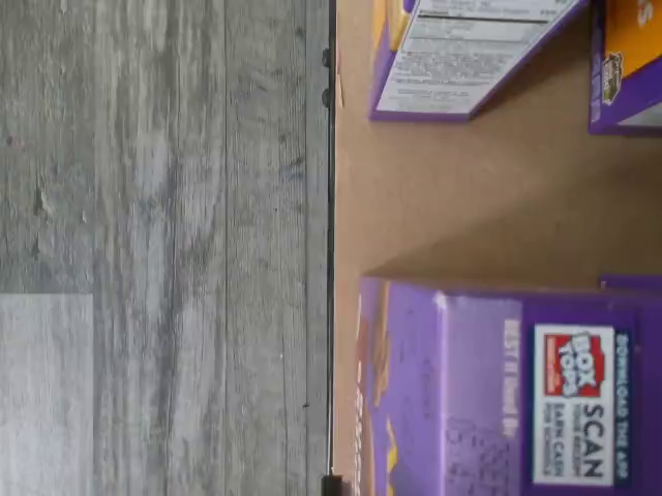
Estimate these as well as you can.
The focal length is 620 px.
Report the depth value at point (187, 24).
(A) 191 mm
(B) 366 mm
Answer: (B)
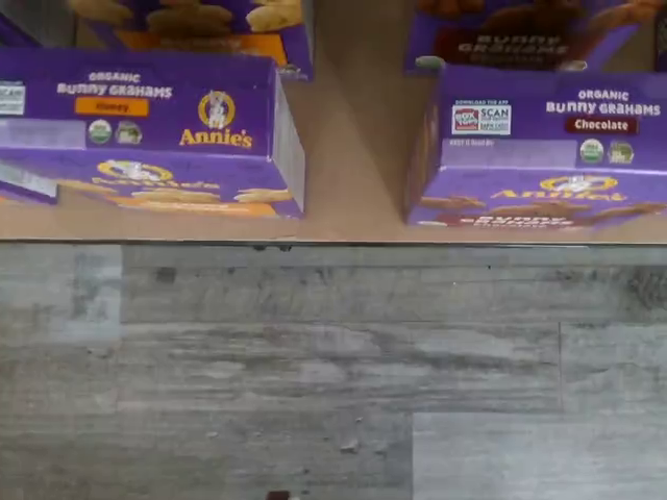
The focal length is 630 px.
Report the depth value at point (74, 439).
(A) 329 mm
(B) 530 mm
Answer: (B)
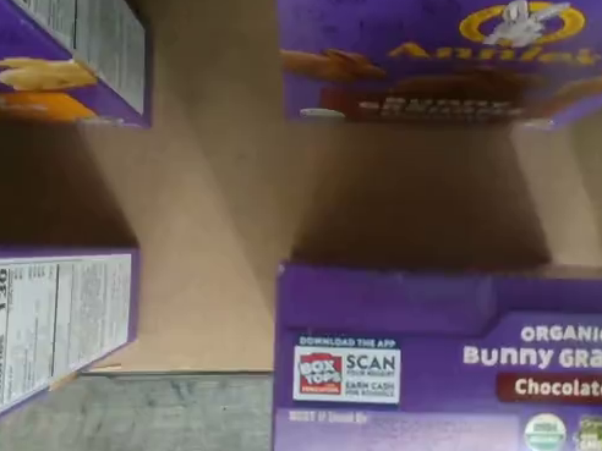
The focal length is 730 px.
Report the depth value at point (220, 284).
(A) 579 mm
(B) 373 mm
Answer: (B)
